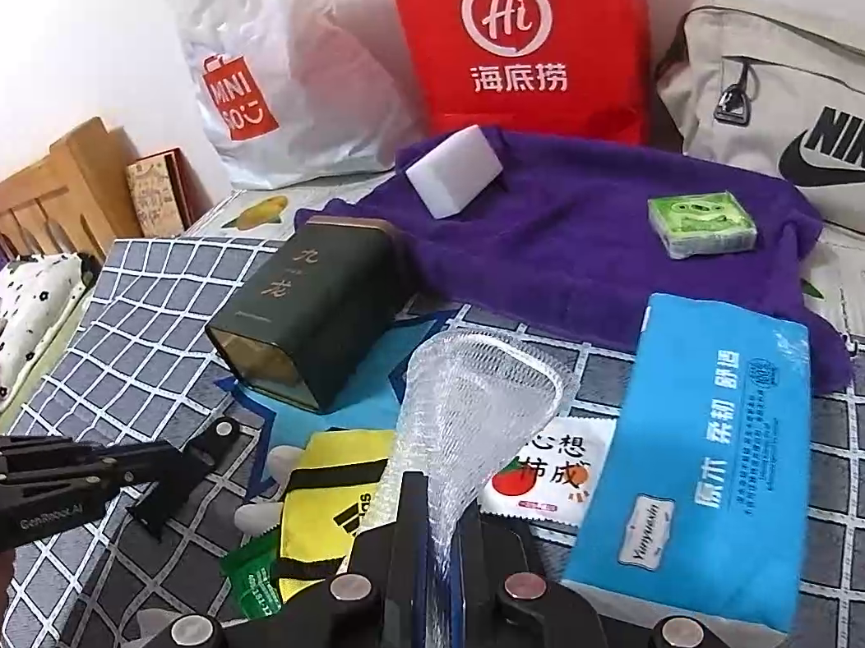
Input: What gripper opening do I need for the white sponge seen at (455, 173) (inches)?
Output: 2.2 in
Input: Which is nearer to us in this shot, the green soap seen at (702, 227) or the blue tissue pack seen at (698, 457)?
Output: the blue tissue pack
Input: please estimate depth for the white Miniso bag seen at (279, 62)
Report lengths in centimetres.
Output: 40.7 cm
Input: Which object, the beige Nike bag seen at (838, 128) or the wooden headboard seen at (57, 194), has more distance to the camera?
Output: the wooden headboard
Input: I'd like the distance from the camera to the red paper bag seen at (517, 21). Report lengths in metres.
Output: 0.378 m
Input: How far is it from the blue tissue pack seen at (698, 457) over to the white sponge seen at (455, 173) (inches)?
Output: 12.2 in
